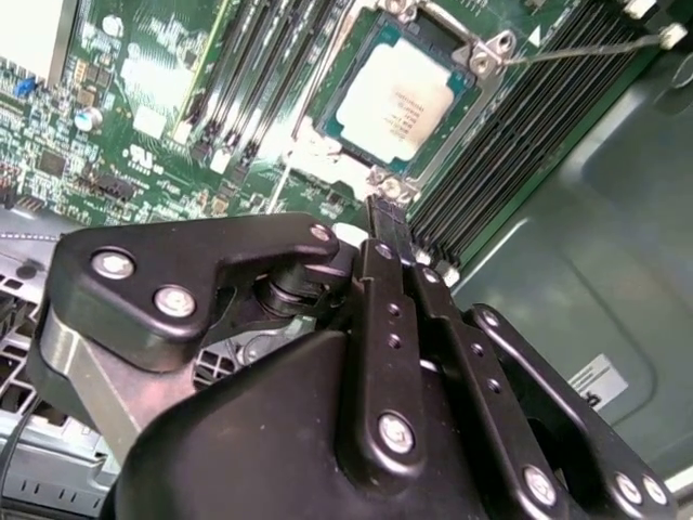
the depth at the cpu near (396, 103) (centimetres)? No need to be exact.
19 cm
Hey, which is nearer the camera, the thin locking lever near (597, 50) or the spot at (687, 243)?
the spot at (687, 243)
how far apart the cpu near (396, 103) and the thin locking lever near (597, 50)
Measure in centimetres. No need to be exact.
9 cm
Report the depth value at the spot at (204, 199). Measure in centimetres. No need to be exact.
23 cm
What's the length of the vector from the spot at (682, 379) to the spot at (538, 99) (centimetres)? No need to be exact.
13 cm
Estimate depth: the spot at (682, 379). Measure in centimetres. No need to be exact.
13 cm
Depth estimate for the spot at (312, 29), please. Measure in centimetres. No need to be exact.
18 cm
